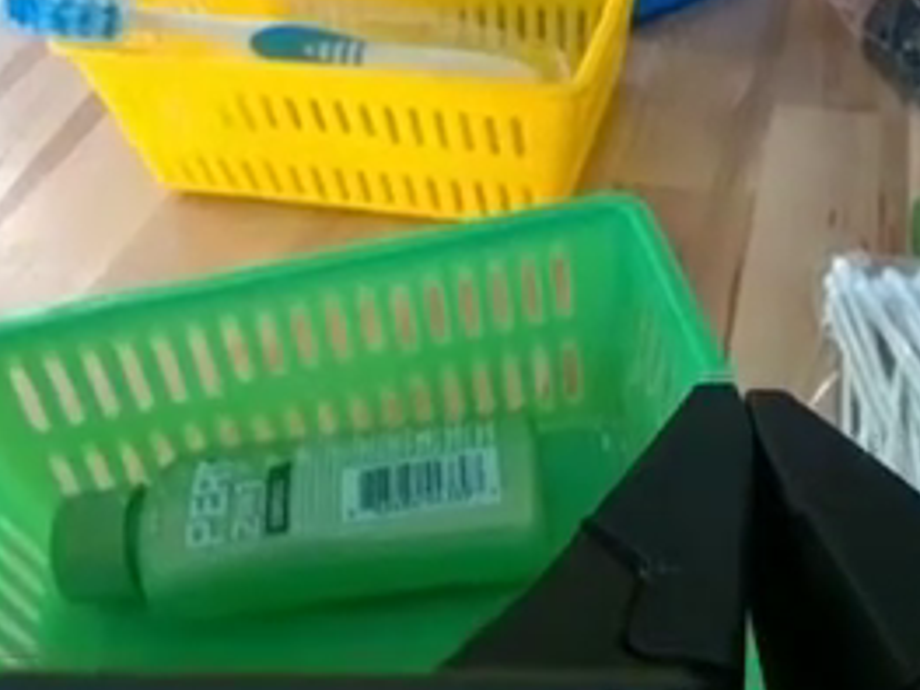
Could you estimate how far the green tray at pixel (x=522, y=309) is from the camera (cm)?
~25.4 cm
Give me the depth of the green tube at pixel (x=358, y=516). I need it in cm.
~22.3 cm
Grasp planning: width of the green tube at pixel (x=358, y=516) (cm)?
~3.1 cm
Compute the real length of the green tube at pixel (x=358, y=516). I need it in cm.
~9.8 cm
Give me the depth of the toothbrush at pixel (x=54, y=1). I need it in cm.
~29.6 cm
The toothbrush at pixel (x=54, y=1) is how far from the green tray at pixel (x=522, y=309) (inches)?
~6.1 in
